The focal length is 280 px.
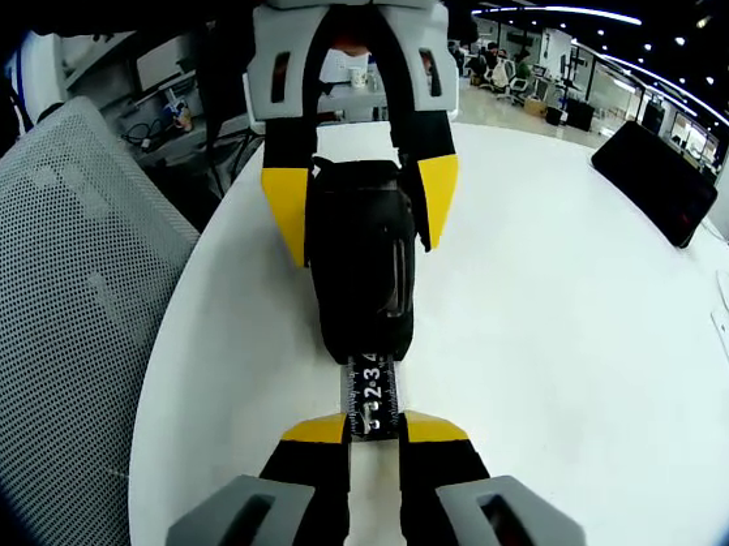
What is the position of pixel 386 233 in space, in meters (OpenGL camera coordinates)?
(0.008, 0.014, -0.100)

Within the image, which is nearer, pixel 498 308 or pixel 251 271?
pixel 498 308

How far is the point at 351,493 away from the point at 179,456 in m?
0.10

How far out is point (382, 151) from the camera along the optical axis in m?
0.33

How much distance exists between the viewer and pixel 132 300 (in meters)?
0.16

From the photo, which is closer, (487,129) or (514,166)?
(514,166)

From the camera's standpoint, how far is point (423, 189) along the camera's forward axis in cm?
12.1

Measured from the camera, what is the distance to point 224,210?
261 millimetres

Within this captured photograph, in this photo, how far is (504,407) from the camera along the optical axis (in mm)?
119

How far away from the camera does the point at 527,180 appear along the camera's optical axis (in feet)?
0.91

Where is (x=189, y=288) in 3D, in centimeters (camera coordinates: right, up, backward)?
(-13.8, -1.1, -18.8)

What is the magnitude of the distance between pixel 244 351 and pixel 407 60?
17.7 centimetres

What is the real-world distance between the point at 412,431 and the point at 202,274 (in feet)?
0.64

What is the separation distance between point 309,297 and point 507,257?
148 mm

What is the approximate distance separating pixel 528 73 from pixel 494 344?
208.06 inches

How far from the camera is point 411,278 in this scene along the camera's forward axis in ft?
0.37

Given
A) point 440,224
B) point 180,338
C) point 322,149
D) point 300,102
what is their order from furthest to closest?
point 322,149, point 180,338, point 440,224, point 300,102

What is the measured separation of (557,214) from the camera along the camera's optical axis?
231mm

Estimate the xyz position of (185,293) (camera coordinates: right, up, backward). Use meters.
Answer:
(-0.140, -0.015, -0.185)

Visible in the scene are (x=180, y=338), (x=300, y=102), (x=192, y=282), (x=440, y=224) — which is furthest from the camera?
(x=192, y=282)

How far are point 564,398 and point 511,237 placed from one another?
5.34 inches

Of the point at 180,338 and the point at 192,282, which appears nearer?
the point at 180,338

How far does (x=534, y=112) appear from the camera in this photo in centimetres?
323.8
